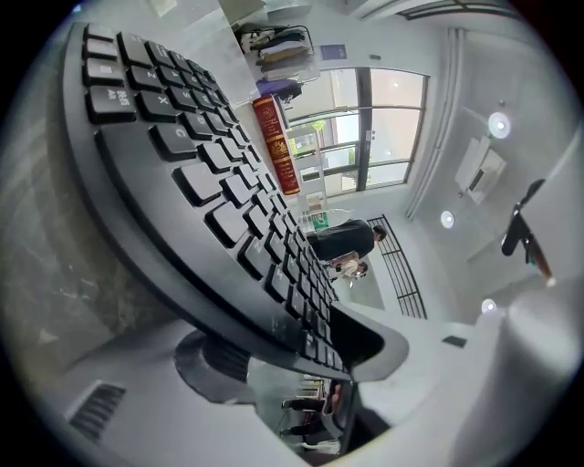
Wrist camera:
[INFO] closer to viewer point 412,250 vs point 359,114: Point 359,114
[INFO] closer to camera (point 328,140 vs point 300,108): Point 300,108
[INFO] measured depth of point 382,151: 3.09 m
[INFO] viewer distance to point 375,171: 3.59 m
